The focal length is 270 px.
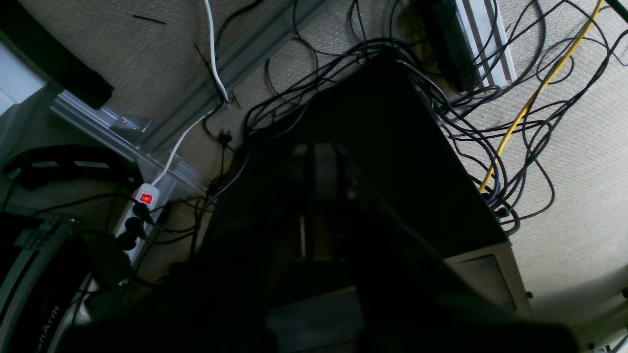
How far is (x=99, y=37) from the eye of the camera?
566 millimetres

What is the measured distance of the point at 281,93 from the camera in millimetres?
633

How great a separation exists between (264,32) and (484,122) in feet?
1.86

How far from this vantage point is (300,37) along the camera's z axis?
1.814 feet

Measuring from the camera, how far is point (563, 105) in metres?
0.64

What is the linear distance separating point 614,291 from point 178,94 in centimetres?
175.7

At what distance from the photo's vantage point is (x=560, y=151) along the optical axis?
2.336 feet

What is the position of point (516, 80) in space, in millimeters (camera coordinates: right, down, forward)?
(454, -228, 606)

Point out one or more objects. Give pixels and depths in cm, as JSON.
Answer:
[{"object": "power strip", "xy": [151, 190], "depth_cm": 67.4}]

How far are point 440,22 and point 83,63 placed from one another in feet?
2.57

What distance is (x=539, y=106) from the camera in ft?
2.12

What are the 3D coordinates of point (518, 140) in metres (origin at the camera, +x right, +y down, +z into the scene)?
(0.526, -0.101, 0.699)

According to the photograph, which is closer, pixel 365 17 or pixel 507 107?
pixel 365 17

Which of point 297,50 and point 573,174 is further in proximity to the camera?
point 573,174

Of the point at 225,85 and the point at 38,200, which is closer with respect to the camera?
the point at 225,85

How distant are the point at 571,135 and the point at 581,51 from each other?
22.3cm

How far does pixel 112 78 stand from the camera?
0.63 meters

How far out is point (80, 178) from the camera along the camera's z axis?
812 millimetres
